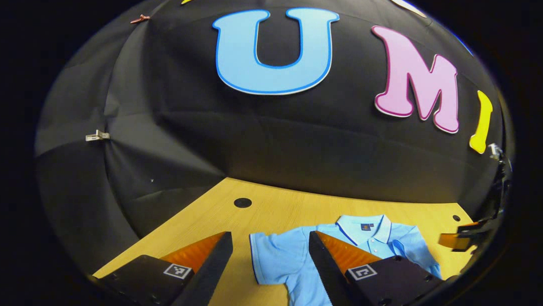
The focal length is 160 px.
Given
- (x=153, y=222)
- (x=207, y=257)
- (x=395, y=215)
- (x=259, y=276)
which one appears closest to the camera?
(x=207, y=257)

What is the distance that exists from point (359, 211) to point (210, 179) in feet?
1.70

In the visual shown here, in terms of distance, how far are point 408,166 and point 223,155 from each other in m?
0.57

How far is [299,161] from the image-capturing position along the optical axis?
442 millimetres

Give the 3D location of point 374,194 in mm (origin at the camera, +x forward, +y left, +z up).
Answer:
(429, -339, -149)

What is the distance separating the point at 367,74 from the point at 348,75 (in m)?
0.05

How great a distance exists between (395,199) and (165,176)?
827 millimetres

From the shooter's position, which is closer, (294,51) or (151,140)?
(294,51)

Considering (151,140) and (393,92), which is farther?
(151,140)

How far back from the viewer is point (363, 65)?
27.2 cm

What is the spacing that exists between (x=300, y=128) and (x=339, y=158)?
140 mm

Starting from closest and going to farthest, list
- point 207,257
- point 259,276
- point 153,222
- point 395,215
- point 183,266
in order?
point 183,266
point 207,257
point 259,276
point 395,215
point 153,222

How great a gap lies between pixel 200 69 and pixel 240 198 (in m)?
0.44

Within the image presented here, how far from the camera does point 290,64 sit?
0.31 metres

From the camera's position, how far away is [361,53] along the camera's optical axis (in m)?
0.26

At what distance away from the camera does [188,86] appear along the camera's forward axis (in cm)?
38.6

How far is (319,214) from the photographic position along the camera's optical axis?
0.39 meters

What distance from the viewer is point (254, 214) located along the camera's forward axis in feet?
1.26

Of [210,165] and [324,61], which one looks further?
[210,165]

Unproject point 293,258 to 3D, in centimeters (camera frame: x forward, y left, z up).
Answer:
(25.3, -4.4, -23.6)

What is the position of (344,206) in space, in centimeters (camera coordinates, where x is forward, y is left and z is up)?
(42.6, -22.2, -18.1)

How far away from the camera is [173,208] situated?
0.48 meters

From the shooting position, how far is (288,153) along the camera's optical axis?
17.14 inches
